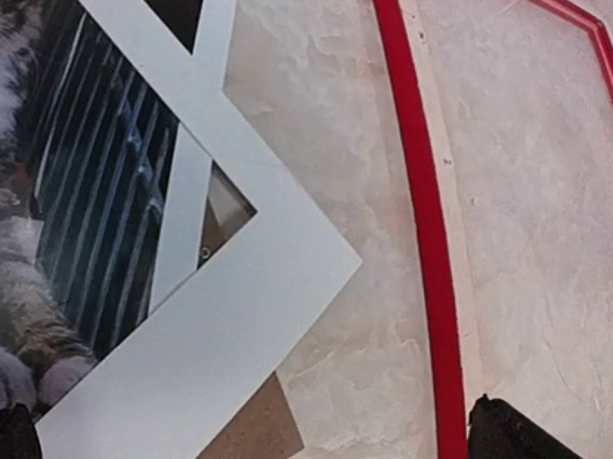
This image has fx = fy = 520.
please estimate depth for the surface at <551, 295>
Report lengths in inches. 12.8 inches.
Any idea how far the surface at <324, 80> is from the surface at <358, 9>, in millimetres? 62 millimetres.
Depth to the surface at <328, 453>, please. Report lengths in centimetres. 21.5 centimetres.
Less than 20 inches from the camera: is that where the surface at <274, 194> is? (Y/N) Y.
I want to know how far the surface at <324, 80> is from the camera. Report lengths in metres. 0.256 metres.
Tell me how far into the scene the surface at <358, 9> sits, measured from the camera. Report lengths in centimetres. 28.3 centimetres.
